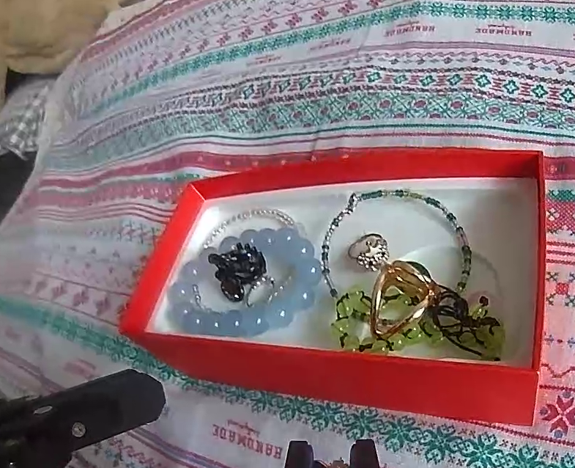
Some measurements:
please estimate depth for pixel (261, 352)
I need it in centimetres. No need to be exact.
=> 15 centimetres
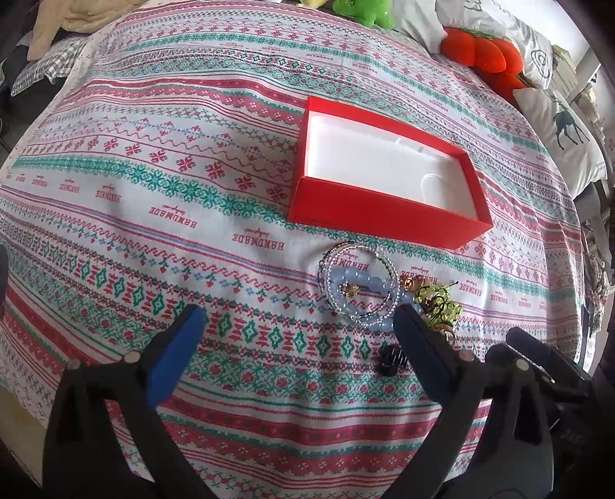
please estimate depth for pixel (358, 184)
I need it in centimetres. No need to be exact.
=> 16 centimetres
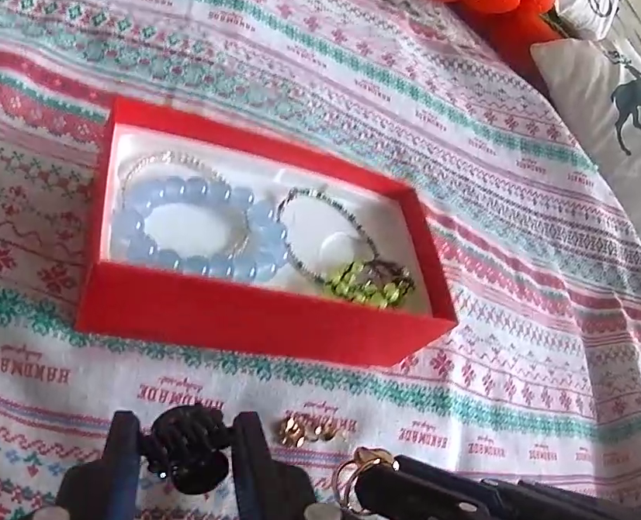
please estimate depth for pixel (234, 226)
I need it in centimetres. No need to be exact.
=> 21 centimetres
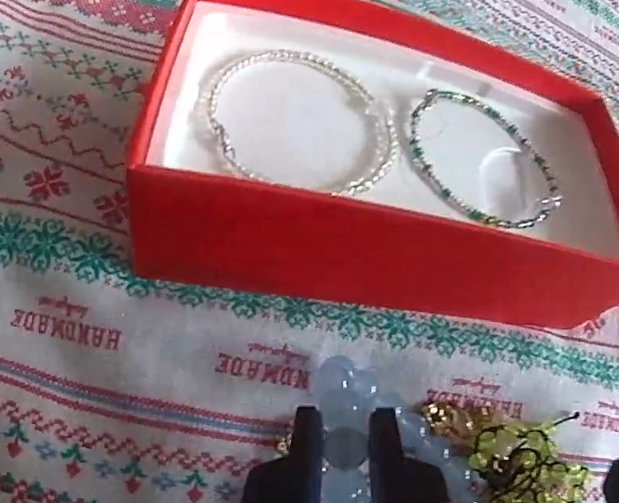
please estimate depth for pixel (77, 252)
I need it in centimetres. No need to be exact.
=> 14 centimetres
